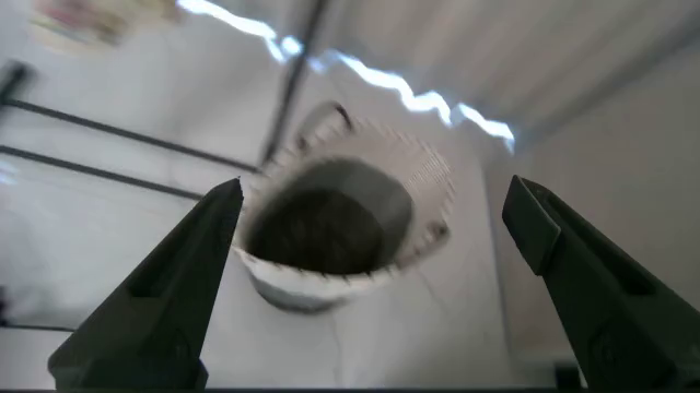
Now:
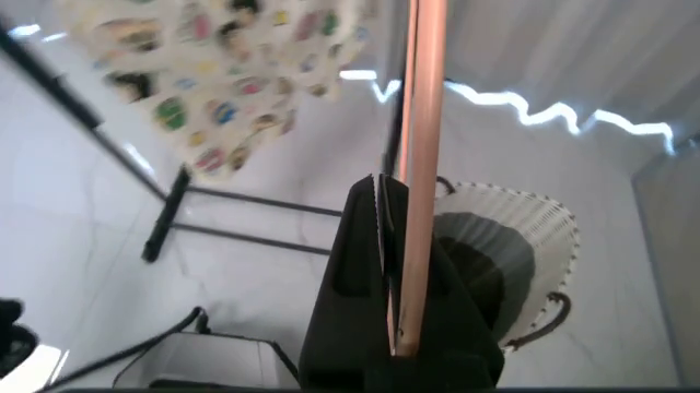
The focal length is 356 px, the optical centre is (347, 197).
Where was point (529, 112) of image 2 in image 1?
[412, 97]
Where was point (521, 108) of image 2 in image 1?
[405, 95]
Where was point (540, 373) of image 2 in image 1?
[404, 326]
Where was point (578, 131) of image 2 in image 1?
[450, 125]
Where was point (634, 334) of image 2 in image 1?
[477, 293]
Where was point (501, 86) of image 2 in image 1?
[390, 67]
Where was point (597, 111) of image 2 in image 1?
[462, 106]
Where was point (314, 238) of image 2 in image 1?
[187, 181]
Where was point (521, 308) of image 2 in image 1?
[398, 251]
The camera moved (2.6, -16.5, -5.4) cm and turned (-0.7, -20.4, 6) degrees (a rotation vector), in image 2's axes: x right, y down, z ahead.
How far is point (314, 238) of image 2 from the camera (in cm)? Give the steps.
In image 1: (187, 181)
Lens distortion: small
With the camera's turn undone = (187, 181) rotated by (0.7, 20.4, -6) degrees = (322, 187)
Parallax in y = 187 − 238 = -51 px
Pixels from centre = 187 − 197 = -10 px
Depth = (focal length × move down − pixels from centre × move ahead) ÷ parallax = (356 × (-16.5) − (-10) × (-5.4)) ÷ (-51) = (-5874 − 54) ÷ (-51) = -5928 ÷ (-51) = 116.2 cm
